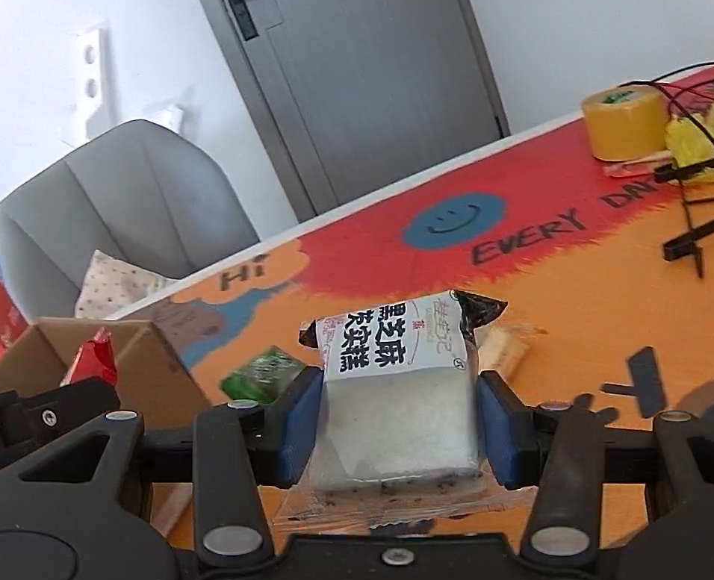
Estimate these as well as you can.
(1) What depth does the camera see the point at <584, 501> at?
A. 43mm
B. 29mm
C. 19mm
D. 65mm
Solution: D. 65mm
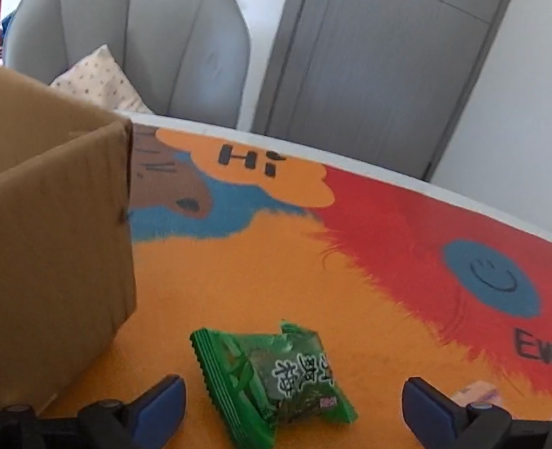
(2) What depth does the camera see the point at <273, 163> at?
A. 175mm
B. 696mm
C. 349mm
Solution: C. 349mm
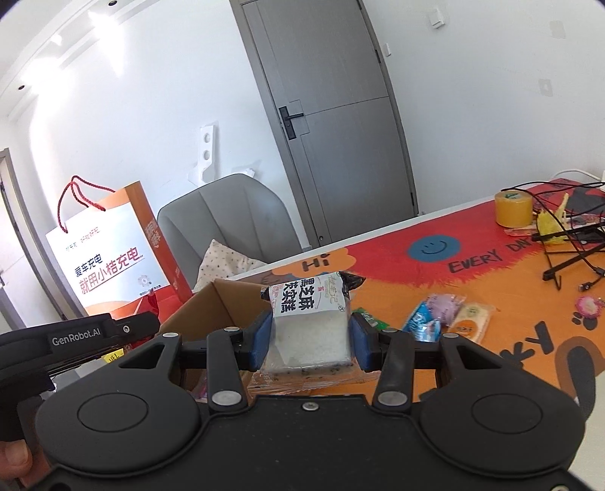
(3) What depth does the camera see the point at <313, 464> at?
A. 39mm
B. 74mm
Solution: A. 39mm
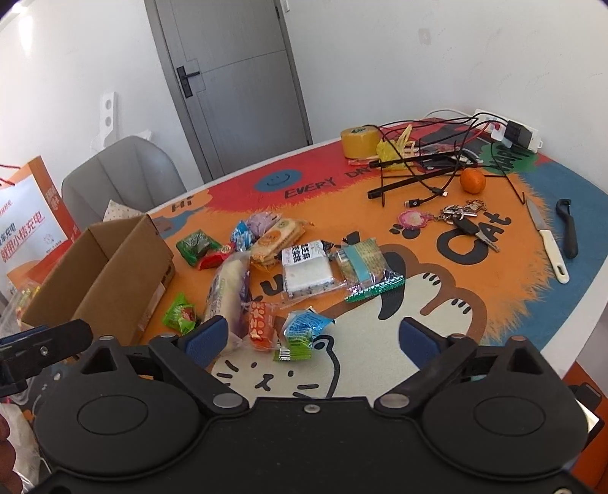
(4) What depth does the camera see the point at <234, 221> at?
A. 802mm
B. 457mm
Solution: B. 457mm
